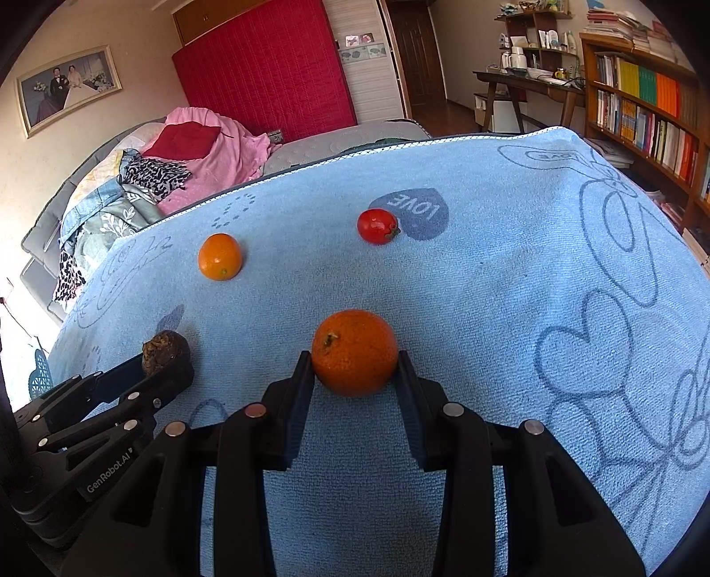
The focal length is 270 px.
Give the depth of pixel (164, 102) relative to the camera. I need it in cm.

Around 182.1 cm

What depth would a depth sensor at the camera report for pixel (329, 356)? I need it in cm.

Around 10.4 cm

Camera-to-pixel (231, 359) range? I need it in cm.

Around 15.1 cm

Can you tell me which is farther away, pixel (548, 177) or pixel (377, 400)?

Pixel (548, 177)

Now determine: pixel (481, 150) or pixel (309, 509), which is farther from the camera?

Pixel (481, 150)

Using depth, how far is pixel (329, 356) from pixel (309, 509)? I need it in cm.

Around 7.1 cm

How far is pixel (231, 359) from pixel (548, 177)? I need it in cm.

Around 29.4 cm

